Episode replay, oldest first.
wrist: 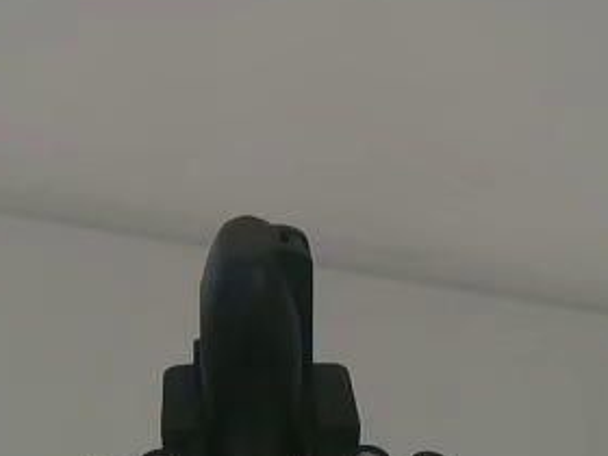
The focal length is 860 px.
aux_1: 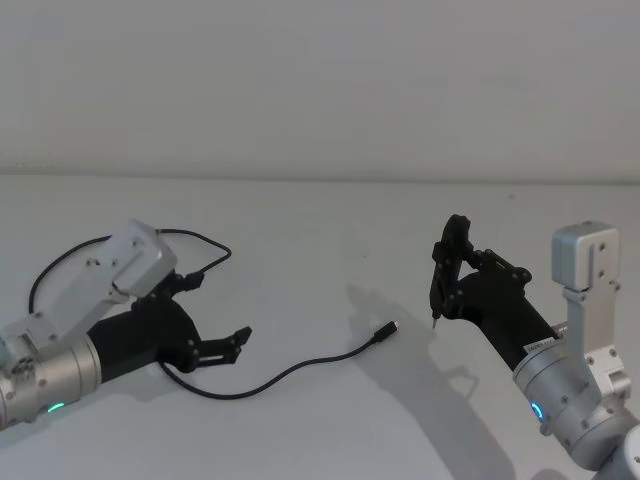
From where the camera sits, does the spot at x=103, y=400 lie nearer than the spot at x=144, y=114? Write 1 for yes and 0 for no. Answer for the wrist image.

1

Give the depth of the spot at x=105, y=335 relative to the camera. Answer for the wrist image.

459 millimeters

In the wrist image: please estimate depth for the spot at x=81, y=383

417 millimeters

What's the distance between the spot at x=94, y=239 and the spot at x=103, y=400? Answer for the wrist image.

187 millimeters

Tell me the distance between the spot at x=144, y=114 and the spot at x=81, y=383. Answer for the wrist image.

215 millimeters

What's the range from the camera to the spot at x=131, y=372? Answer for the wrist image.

428 millimeters

